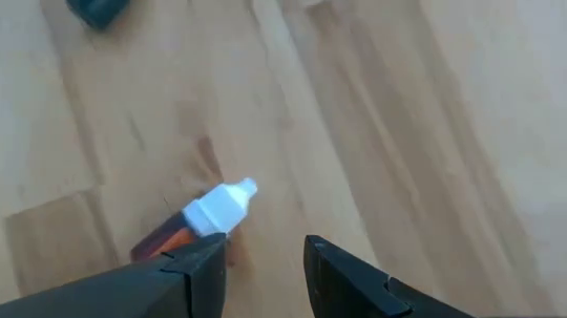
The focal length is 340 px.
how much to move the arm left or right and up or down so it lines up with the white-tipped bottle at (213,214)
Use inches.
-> 0.7 inches to the left; 0.3 inches up
